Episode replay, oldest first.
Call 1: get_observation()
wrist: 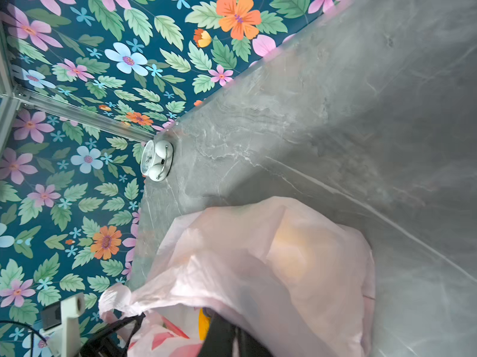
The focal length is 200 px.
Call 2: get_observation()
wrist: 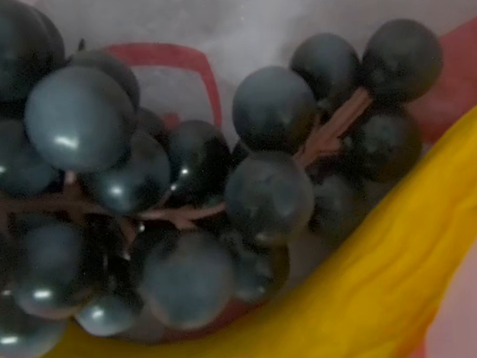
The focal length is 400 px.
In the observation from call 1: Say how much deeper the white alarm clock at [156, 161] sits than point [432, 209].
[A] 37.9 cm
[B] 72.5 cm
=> [A]
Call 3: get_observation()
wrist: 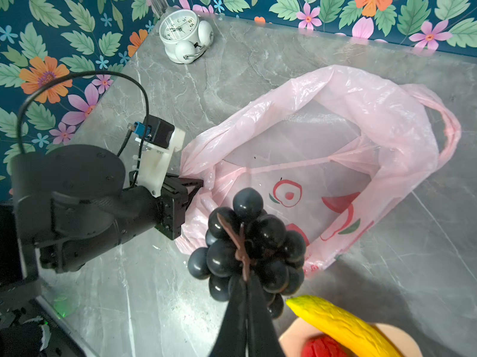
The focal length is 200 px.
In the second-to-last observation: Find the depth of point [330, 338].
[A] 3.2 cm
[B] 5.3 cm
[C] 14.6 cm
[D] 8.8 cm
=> [D]
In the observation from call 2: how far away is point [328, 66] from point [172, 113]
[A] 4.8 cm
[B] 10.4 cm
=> [A]
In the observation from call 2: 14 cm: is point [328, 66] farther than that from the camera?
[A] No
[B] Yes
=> [A]
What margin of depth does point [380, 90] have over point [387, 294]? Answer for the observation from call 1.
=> 3.4 cm
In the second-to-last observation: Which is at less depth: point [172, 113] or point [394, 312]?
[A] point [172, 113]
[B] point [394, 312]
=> [B]
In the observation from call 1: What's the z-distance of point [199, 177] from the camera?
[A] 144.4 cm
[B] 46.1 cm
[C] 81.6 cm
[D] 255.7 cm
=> [B]
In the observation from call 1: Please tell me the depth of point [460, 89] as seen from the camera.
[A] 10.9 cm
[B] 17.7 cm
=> [B]
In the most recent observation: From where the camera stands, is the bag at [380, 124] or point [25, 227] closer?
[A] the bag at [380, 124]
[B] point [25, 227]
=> [B]
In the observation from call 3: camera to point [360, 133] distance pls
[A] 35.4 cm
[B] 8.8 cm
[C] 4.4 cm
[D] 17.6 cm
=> [A]
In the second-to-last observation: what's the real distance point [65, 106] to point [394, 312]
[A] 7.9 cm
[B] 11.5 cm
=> [A]
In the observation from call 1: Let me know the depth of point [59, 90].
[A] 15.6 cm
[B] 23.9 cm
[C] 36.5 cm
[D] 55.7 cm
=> [D]
